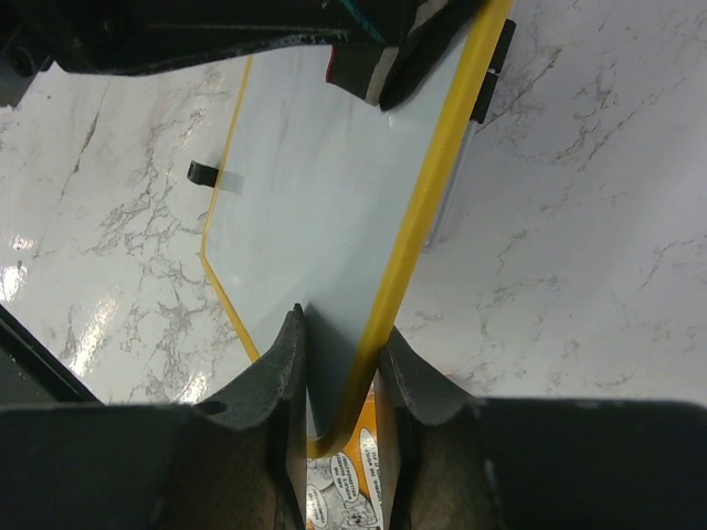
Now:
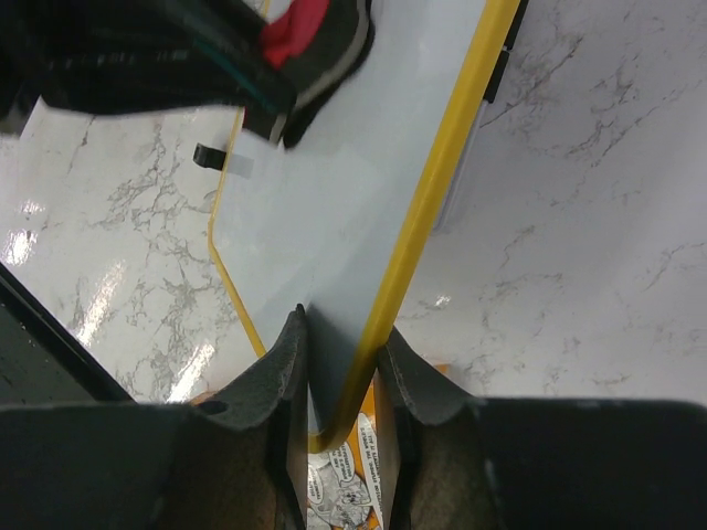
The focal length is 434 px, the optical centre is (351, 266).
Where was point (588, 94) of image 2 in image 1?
[570, 101]
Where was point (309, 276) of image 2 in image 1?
[308, 281]
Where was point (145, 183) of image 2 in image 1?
[138, 207]
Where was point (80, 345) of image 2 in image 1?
[72, 375]
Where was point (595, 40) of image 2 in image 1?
[573, 50]
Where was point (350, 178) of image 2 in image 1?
[346, 180]
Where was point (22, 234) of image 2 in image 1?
[13, 265]
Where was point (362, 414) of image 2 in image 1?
[365, 429]
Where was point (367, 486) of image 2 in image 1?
[372, 505]
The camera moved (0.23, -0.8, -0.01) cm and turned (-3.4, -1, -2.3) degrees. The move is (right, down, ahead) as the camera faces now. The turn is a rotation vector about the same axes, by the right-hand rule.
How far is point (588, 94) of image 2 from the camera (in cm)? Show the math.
Match in image 1: (570, 101)
Lens distortion: small
Corrected for the turn = (570, 101) rotated by (3.4, 1, 2.3) degrees = (592, 79)
Shift in y = 79 − 94 = -15 px
Pixels from centre = 79 − 266 = -187 px
Depth = (focal length × move down − pixels from centre × move ahead) / shift = (434 × (-0.8) − (-187) × (-0.01)) / (-15) = (-347.2 − 1.87) / (-15) = -349.07 / (-15) = 23.3 cm
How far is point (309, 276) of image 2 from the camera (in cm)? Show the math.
Match in image 1: (308, 281)
Lens distortion: small
Corrected for the turn = (308, 281) rotated by (3.4, 1, 2.3) degrees = (316, 254)
Shift in y = 254 − 276 = -22 px
Pixels from centre = 254 − 266 = -12 px
Depth = (focal length × move down − pixels from centre × move ahead) / shift = (434 × (-0.8) − (-12) × (-0.01)) / (-22) = (-347.2 − 0.12) / (-22) = -347.32 / (-22) = 15.8 cm
